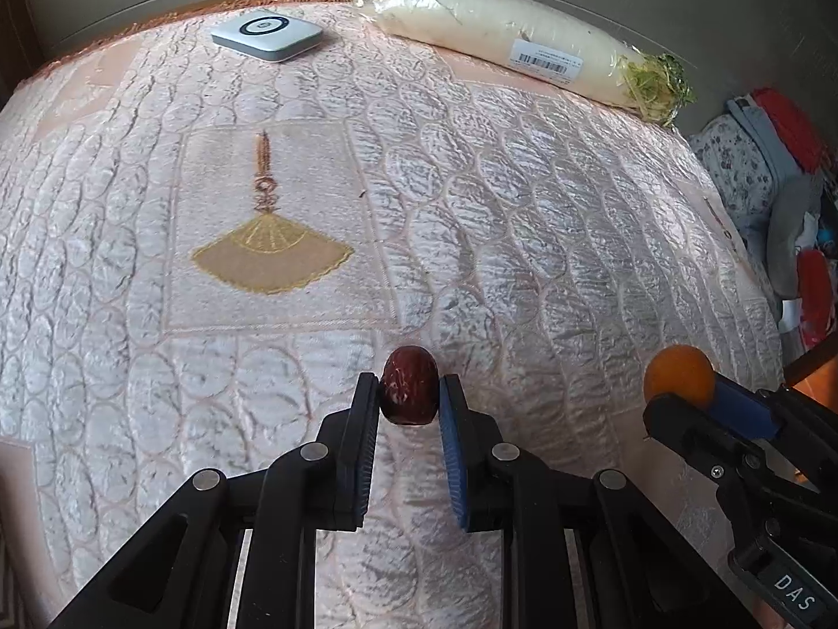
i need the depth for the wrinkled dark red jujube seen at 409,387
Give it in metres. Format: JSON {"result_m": 0.115}
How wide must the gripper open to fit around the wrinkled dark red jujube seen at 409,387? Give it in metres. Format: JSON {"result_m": 0.020}
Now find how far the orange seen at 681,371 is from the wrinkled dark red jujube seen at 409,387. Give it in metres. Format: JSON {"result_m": 0.104}
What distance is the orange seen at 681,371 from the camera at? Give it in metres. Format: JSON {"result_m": 0.103}
